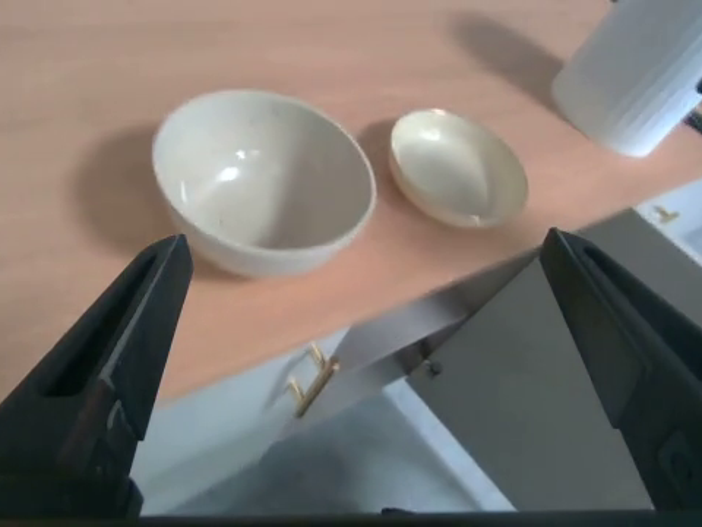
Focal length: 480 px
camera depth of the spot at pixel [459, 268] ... 424 millimetres
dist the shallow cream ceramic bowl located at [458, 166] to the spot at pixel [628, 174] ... 274 millimetres
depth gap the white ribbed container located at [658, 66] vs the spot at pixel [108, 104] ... 179 millimetres
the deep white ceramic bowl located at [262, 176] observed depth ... 385 millimetres
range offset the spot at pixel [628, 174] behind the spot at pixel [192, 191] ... 281 millimetres
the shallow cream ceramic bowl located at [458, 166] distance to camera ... 499 millimetres
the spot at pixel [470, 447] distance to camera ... 1046 millimetres
